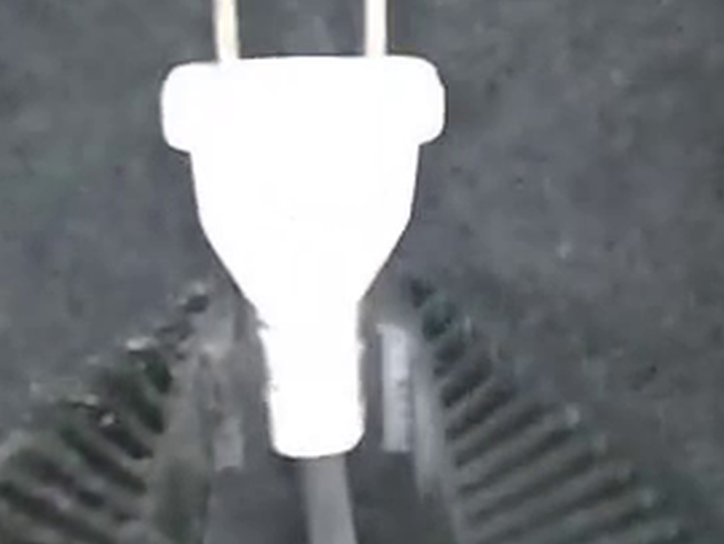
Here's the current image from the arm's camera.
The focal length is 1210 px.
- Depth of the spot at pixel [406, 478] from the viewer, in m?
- Approx. 0.134 meters.
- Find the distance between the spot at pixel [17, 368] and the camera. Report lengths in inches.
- Approx. 4.9 inches.
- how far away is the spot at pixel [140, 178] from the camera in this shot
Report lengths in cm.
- Approx. 11.6 centimeters.
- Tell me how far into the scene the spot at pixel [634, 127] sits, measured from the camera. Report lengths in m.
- Approx. 0.121 meters.
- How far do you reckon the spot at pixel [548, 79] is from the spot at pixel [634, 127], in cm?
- Approx. 1.1 centimeters.
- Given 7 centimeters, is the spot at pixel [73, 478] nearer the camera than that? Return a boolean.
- False
